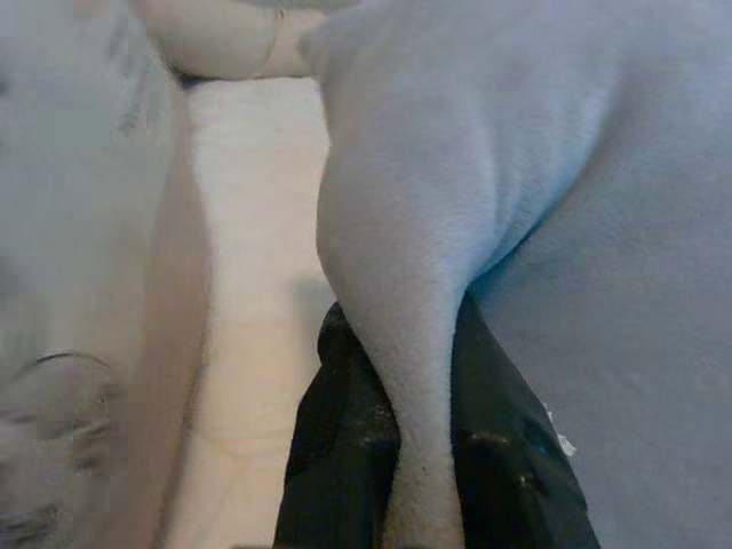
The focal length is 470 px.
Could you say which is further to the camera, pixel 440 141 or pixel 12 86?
pixel 12 86

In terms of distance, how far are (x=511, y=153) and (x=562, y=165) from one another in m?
0.012

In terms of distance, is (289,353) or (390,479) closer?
(390,479)

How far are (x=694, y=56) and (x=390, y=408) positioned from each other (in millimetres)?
102

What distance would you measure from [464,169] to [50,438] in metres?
0.203

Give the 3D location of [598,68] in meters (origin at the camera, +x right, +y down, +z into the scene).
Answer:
(0.050, -0.045, 0.102)

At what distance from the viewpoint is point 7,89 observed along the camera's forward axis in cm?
26.9

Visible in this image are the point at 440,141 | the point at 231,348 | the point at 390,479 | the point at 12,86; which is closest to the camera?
the point at 390,479

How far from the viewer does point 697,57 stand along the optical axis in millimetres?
101

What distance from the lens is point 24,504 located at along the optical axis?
0.171 m

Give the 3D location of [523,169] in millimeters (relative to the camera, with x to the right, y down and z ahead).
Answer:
(29, -20, 90)

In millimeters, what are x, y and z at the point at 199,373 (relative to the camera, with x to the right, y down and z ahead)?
(-122, 70, 330)

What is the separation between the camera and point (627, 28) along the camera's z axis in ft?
0.346

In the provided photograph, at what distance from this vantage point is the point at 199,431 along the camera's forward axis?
0.972 ft

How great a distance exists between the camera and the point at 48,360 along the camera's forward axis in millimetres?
204

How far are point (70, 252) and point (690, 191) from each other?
0.277 meters

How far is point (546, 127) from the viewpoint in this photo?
94mm

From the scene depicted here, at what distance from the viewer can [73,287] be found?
0.241 meters

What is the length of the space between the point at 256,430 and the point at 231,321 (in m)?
0.102

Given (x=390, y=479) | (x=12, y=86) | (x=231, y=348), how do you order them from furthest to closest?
1. (x=231, y=348)
2. (x=12, y=86)
3. (x=390, y=479)

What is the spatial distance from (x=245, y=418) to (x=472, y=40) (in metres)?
0.270

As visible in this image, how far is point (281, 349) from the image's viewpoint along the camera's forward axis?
1.151ft

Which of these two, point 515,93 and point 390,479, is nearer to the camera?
point 390,479
